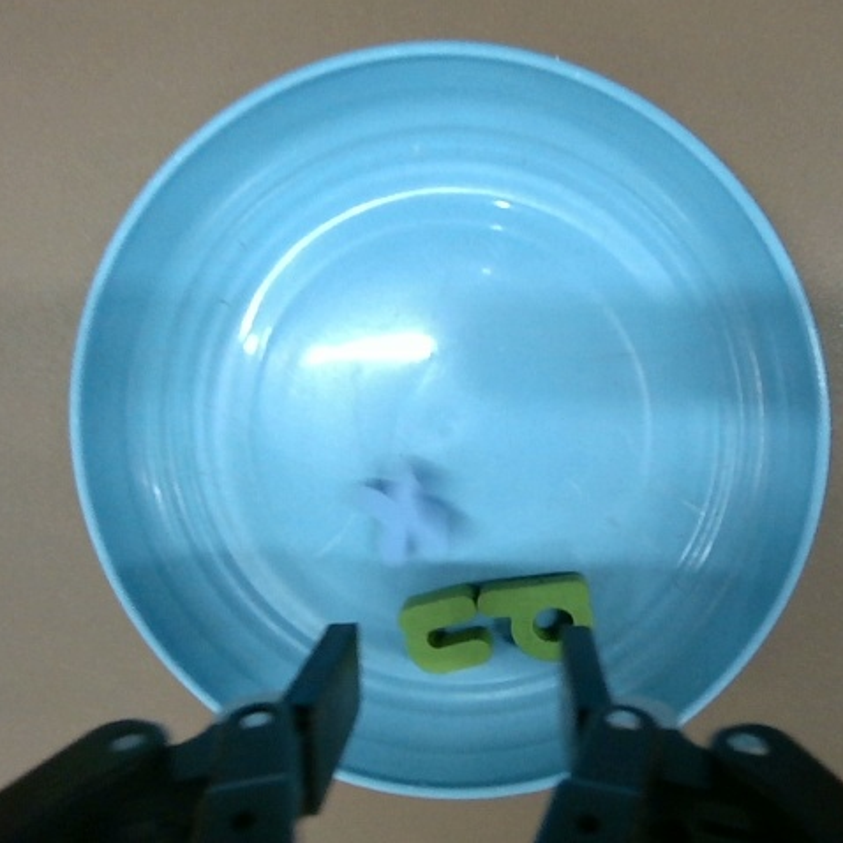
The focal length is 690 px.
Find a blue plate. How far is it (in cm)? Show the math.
Pixel: (196, 263)
Endpoints: (110, 579), (785, 255)
Size in the image = sqrt((785 - 110)^2 + (579 - 255)^2) = 749 px
Actual size: about 19.7 cm
Distance = focal length * actual size / size in the image = 690 * 19.7 / 749 = 18.1 cm
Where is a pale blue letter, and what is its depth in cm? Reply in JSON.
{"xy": [408, 512], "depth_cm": 20.0}
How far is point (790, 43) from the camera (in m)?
0.18
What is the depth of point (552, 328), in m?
0.19
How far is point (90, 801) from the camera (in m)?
0.09
